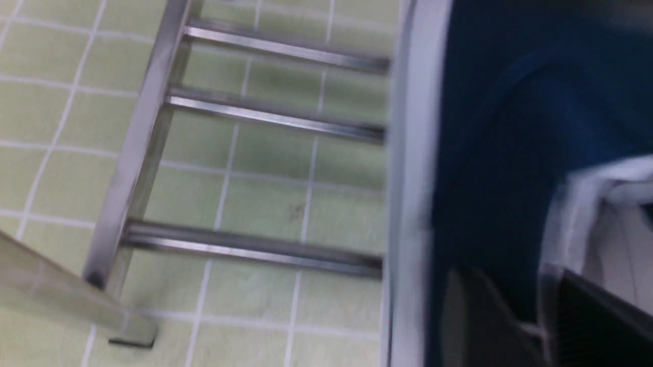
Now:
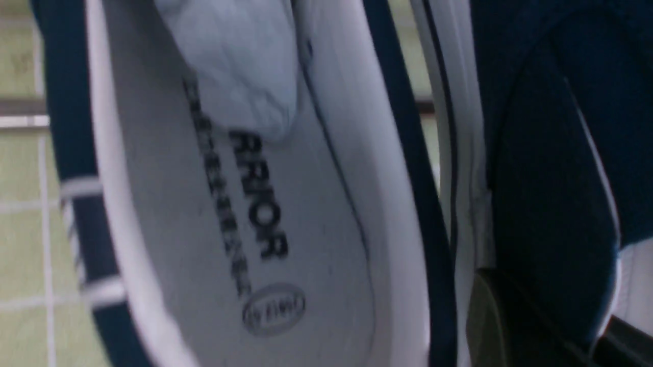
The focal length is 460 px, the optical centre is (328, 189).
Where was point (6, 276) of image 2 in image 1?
out of view
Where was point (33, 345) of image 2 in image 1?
out of view
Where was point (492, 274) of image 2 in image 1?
on the gripper
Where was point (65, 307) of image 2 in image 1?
out of view
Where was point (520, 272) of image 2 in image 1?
on the gripper
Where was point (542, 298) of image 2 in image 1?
on the gripper
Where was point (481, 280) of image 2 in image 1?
on the gripper
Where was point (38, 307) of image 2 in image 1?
out of view
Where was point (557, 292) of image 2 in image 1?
on the gripper
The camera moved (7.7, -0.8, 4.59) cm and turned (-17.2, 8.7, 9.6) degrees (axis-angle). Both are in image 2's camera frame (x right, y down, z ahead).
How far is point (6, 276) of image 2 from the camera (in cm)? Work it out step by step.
Match in image 1: out of view, so can't triangulate
Depth by eye ≈ 19.5 cm
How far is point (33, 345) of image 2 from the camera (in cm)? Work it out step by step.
Match in image 1: out of view, so can't triangulate
Depth by eye ≈ 19.5 cm
